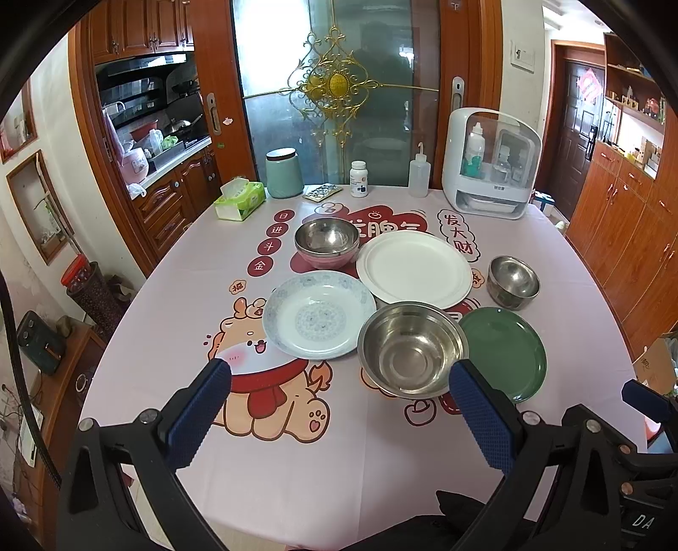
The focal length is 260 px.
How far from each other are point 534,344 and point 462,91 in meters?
0.70

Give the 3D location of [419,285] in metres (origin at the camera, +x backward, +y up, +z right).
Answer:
(-0.469, 0.003, 0.153)

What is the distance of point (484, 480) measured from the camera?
225 mm

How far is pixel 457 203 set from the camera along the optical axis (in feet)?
2.09

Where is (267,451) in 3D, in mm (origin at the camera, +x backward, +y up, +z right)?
(-281, -212, -90)

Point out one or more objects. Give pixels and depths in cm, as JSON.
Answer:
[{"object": "white plate", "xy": [413, 269], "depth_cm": 49.9}, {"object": "steel bowl", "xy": [412, 350], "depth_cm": 37.8}]

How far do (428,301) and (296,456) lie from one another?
1.073 feet

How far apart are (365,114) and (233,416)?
0.82m

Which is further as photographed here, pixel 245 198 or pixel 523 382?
pixel 245 198

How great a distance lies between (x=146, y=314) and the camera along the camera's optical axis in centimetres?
45.2

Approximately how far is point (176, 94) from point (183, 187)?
43.66 inches

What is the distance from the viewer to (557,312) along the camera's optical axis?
395 mm

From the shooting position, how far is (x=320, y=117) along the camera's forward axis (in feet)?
2.25

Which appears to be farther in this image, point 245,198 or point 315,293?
point 245,198

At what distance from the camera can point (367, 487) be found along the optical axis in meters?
0.24

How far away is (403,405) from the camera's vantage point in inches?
12.57

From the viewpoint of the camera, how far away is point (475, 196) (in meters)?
0.60

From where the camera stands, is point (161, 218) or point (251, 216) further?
point (161, 218)
